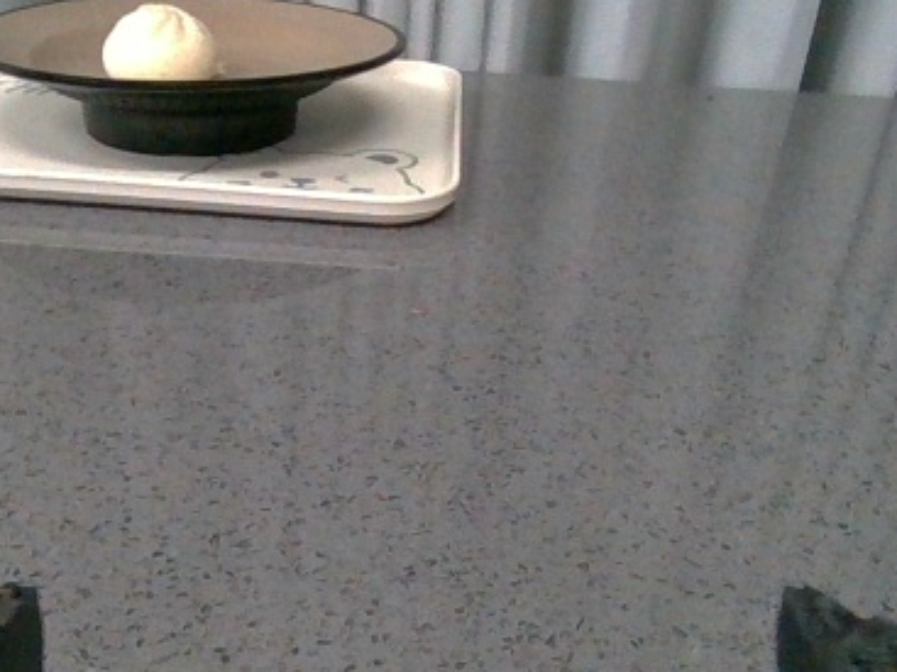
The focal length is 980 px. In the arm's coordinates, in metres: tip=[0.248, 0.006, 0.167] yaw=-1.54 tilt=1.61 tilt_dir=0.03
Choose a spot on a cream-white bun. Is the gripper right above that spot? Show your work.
Cream-white bun: at (157, 42)
Spot straight below the gripper: below the picture
Offset right in the picture ≈ -0.084 m
Offset up in the picture ≈ 0.430 m
Picture right, in the arm's axes = (cos(yaw), sin(yaw)) = (cos(-1.54), sin(-1.54)) = (0.031, -1.000)
Picture up, in the arm's axes = (-sin(yaw), cos(yaw)) = (1.000, 0.031)
Move = offset right · picture right + offset up · picture up = -0.084 · (0.031, -1.000) + 0.430 · (1.000, 0.031) = (0.427, 0.097) m
New position = tip + move = (0.248, 0.006) + (0.427, 0.097) = (0.675, 0.103) m
Length of the move = √(0.427² + 0.097²) = 0.438 m
Lined up (within 0.02 m)? 0.438 ≥ 0.02, so no
